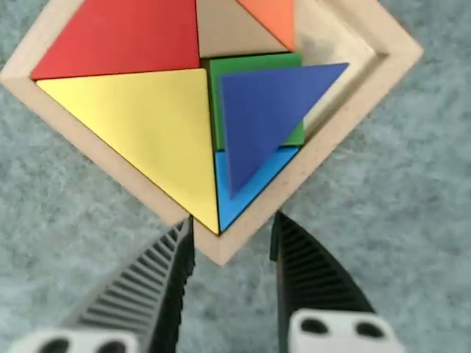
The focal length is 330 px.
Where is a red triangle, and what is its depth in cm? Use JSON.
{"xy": [121, 37], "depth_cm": 11.9}
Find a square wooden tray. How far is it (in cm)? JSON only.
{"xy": [335, 129], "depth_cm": 12.5}
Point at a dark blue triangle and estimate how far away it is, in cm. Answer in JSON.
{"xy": [266, 110], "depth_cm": 11.9}
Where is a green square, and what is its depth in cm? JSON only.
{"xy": [219, 65], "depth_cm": 11.9}
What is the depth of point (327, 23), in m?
0.116
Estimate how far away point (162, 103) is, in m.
0.124
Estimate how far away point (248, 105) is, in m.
0.118
